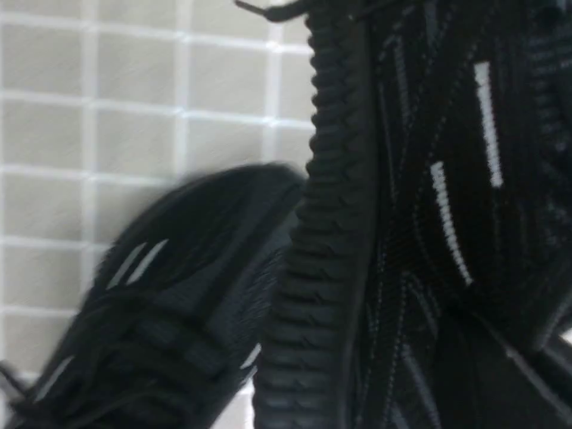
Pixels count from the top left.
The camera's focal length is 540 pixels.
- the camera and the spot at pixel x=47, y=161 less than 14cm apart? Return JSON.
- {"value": false}
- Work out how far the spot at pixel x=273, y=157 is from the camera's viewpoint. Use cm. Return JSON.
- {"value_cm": 29.9}
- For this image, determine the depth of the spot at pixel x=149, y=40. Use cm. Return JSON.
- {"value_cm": 28.4}
